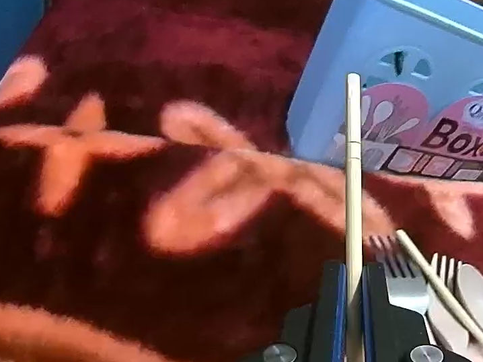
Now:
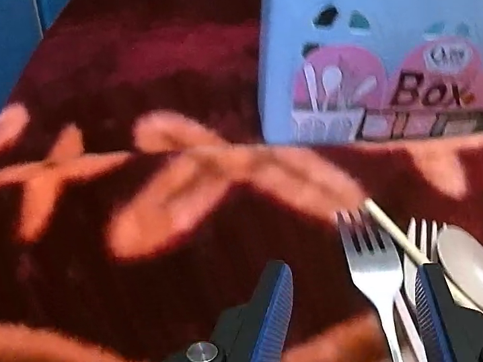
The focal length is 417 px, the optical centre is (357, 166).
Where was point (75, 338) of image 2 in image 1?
[107, 331]
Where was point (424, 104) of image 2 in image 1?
[449, 149]
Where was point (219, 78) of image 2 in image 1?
[254, 81]
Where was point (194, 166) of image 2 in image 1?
[235, 167]
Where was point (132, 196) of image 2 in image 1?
[172, 186]
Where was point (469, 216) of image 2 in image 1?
[476, 255]
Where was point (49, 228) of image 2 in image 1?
[74, 204]
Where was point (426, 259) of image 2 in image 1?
[446, 290]
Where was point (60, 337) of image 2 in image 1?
[88, 328]
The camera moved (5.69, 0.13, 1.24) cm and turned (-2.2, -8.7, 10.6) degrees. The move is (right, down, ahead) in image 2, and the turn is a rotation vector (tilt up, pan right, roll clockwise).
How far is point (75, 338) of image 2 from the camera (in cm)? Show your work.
Match in image 1: (107, 331)
Lens distortion: too large to triangulate
Estimated depth: about 13.8 cm
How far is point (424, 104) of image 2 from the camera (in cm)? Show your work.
Match in image 1: (449, 149)
Lens distortion: small
Corrected for the turn = (449, 149) rotated by (2.2, 8.7, -10.6) degrees = (512, 108)
Parallax in x = 512 - 424 = 88 px
Pixels from centre = 512 - 357 = 155 px
Depth = (focal length * move right - pixels from centre * move ahead) / parallax = (417 * 5.69 - 155 * 1.24) / 88 = (2372.73 - 192.2) / 88 = 2180.53 / 88 = 24.8 cm
